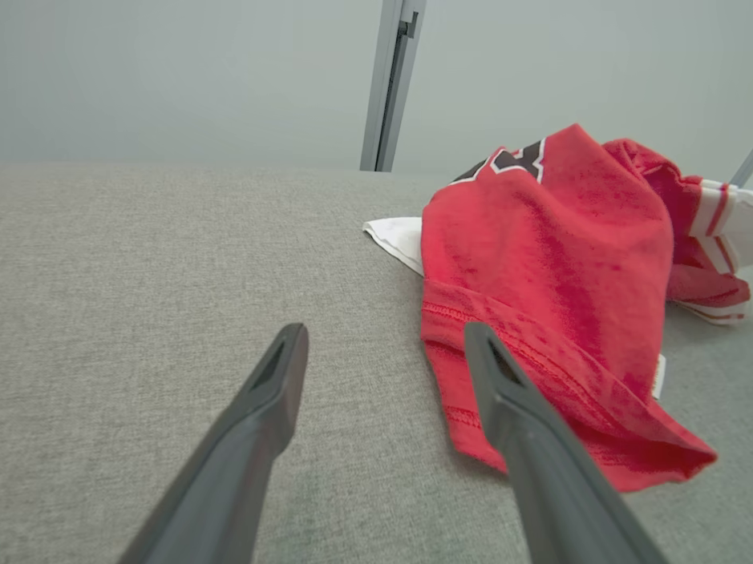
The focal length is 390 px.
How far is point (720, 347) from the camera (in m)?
0.291
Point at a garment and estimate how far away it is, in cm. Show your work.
Pixel: (546, 235)
Edges: (421, 331), (664, 299)
Size in pixels = sqrt((664 - 421)**2 + (331 - 299)**2) = 245 px
True size ~ 10.9 cm
Distance from the camera = focal length * true size / size in pixels = 390 * 10.9 / 245 = 17.4 cm
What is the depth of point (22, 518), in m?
0.120
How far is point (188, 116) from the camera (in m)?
0.568
